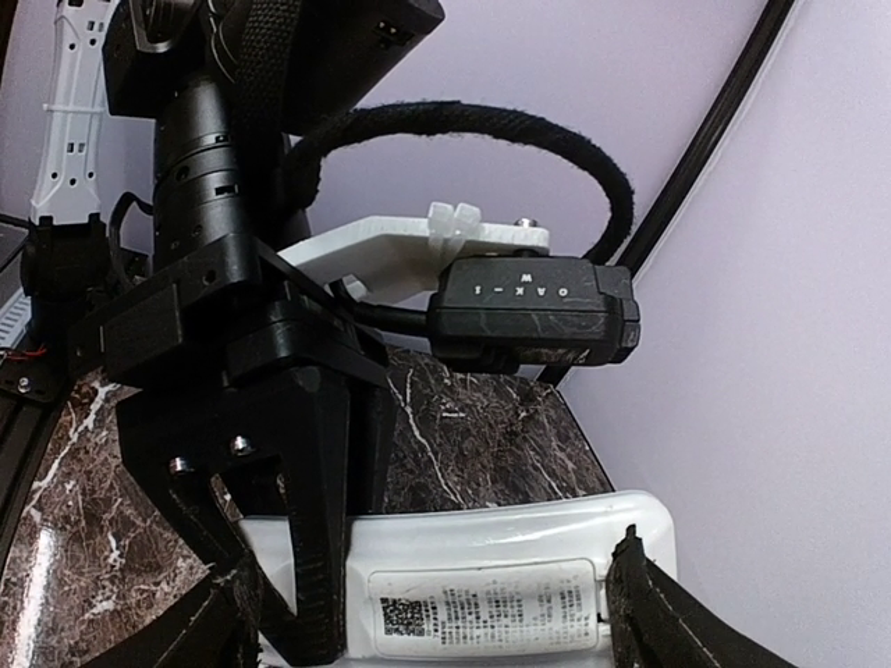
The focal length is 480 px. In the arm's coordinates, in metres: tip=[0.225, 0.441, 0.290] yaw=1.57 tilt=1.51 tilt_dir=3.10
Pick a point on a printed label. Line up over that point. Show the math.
Printed label: pixel (506, 611)
Where the gripper would land: (396, 612)
Offset right in the image ~ 0.021 m
Offset up in the image ~ -0.002 m
Image right, in the arm's axes = (cos(yaw), sin(yaw)) = (cos(1.57), sin(1.57)) = (0.001, 1.000)
Image up, in the arm's axes = (-sin(yaw), cos(yaw)) = (-1.000, 0.001)
Move = offset right * image right + offset up * image up = 0.021 * (0.001, 1.000) + (-0.002) * (-1.000, 0.001) = (0.002, 0.021) m
Target = tip + move = (0.225, 0.441) + (0.002, 0.021) = (0.227, 0.462) m
Length of the move = sqrt(0.002**2 + 0.021**2) = 0.021 m
Already lined up (within 0.02 m)? 0.021 >= 0.02, so no
